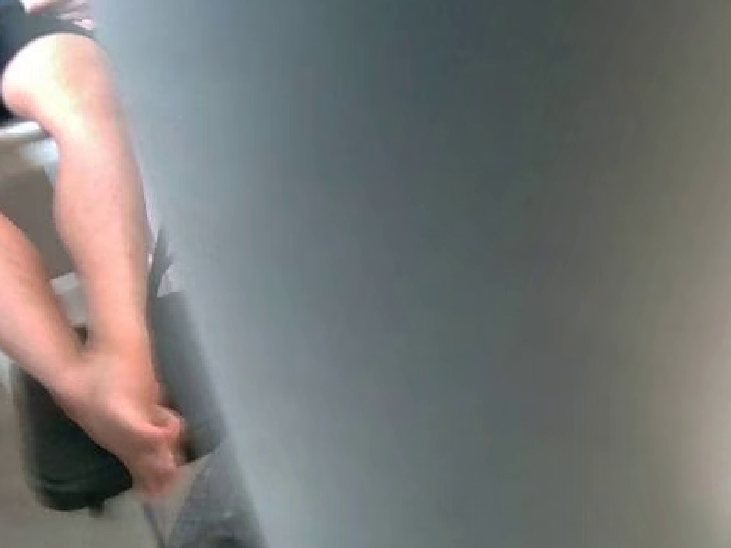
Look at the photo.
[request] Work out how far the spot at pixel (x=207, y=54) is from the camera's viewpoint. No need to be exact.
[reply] 0.05 m
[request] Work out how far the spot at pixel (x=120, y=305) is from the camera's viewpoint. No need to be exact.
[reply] 0.83 m
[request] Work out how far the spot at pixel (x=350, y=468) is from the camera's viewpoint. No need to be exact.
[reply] 0.06 m
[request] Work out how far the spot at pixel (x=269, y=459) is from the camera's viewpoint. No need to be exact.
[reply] 0.06 m
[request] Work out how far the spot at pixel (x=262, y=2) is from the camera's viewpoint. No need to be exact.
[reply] 0.05 m
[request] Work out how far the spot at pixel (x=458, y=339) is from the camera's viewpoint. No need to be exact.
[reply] 0.05 m
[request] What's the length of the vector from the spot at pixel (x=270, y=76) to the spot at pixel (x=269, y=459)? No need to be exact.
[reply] 0.04 m
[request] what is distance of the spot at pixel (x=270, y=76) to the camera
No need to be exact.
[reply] 0.05 m
